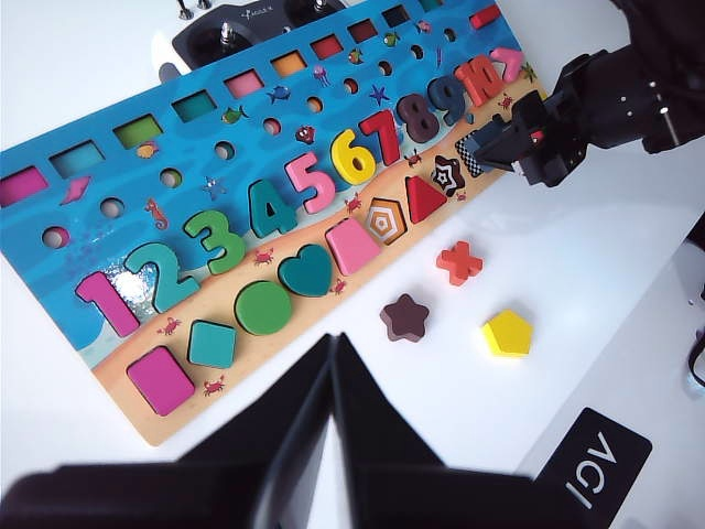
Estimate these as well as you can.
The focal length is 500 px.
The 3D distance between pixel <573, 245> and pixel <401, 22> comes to 235 mm.
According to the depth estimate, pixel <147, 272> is 288 mm from the camera.
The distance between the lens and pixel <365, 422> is 92 mm.
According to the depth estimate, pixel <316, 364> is 115 mm from the camera.
